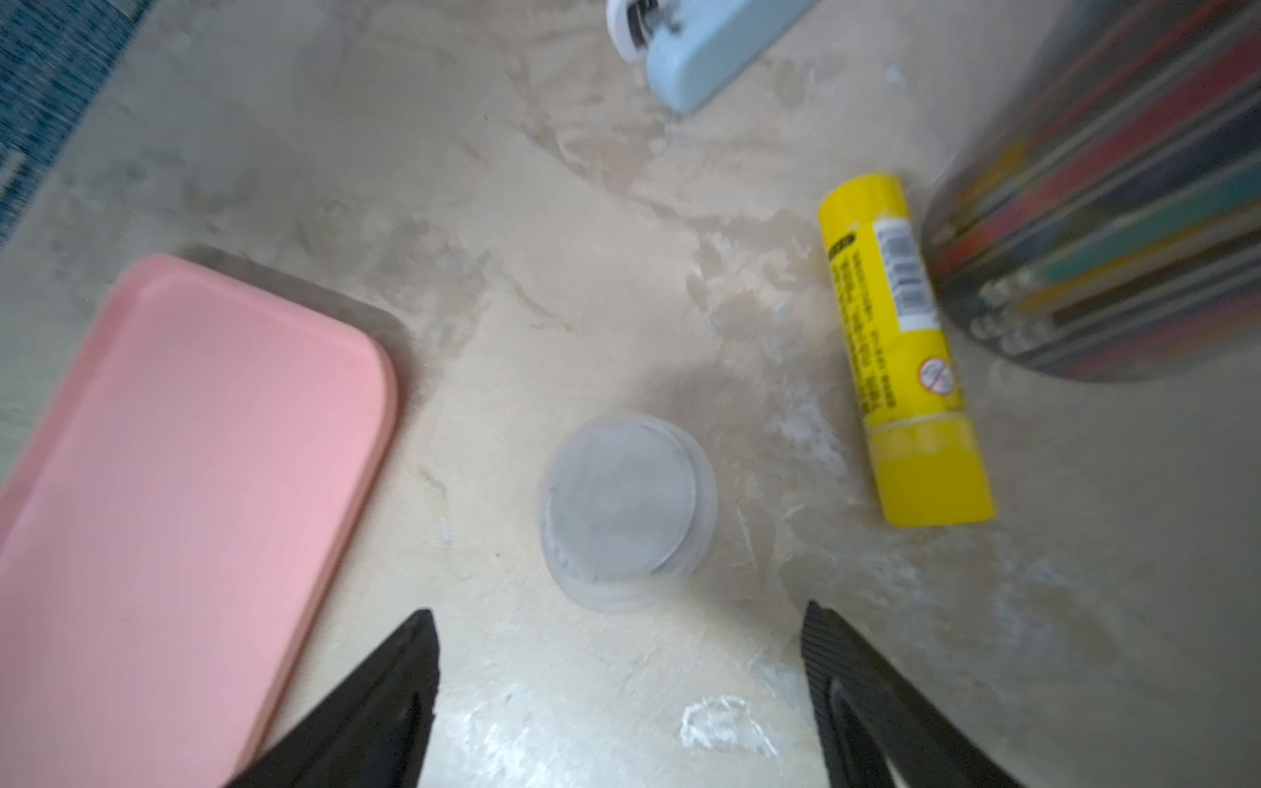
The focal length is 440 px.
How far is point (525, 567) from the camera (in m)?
0.164
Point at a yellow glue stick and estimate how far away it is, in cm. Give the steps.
Pixel: (921, 441)
Opposite edges: (853, 179), (943, 525)
Apparent size = √((943 - 853)² + (525 - 179)²) = 358 px
Actual size ≈ 9.8 cm
Depth = focal length × actual size / apparent size = 440 × 9.8 / 358 = 12.0 cm
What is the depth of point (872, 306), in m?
0.129
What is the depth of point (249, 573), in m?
0.190
